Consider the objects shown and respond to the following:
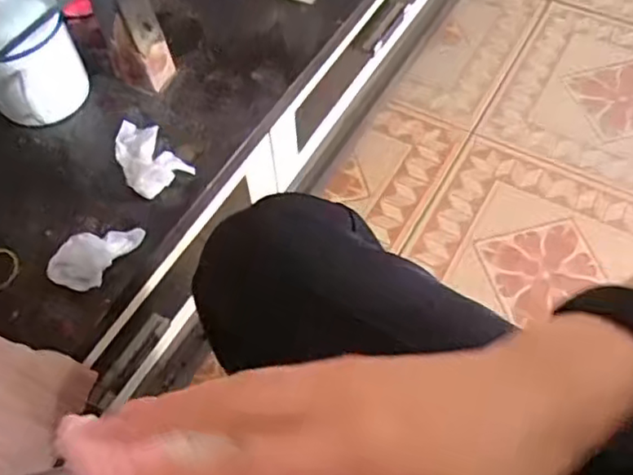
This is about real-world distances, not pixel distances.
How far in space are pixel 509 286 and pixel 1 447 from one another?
2.341 ft

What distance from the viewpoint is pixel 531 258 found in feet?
3.214

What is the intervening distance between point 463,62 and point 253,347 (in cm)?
93.8

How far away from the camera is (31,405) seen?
0.505 m

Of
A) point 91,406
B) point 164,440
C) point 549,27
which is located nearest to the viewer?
point 164,440

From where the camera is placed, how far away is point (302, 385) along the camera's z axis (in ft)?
0.694

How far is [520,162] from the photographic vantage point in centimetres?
108.4

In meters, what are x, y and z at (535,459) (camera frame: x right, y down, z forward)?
(0.070, 0.071, 0.203)

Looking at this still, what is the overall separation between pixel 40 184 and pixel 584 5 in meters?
1.191

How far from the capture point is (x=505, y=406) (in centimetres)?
21.0

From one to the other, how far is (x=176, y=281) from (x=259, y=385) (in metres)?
0.477

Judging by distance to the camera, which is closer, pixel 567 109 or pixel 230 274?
pixel 230 274

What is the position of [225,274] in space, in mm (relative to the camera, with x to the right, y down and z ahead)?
(-69, 28, 480)

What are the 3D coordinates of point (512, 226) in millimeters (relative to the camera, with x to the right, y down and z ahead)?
(313, -18, 1011)

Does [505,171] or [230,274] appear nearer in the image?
[230,274]

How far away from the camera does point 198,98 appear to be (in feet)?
2.308

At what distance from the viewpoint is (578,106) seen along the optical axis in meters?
1.169

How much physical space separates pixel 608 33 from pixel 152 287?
1.100 m

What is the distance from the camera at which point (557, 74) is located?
1.218 m

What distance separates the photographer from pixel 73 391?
52.7 cm

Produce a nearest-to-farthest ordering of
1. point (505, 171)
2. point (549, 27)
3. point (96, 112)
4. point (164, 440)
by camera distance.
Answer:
point (164, 440) → point (96, 112) → point (505, 171) → point (549, 27)

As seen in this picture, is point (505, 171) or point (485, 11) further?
point (485, 11)

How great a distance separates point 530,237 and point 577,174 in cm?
16.2
